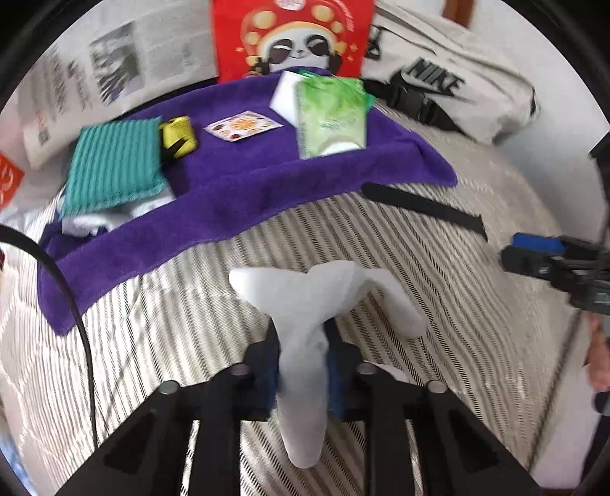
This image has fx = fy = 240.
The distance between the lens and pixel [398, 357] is 127 mm.
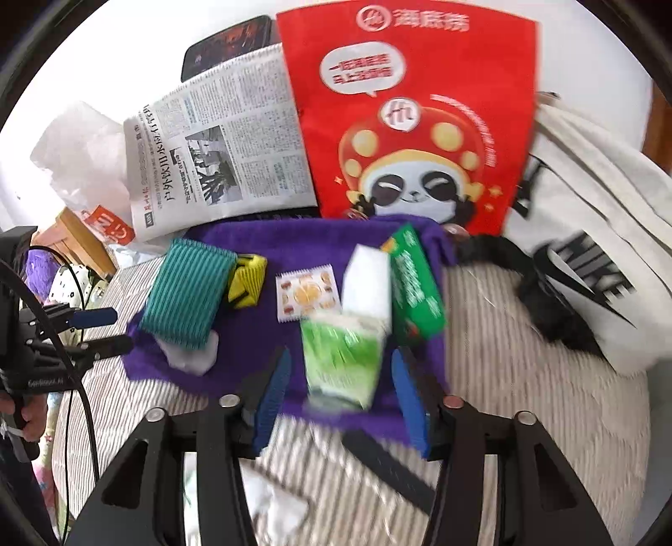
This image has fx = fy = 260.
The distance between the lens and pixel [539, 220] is 200 mm.
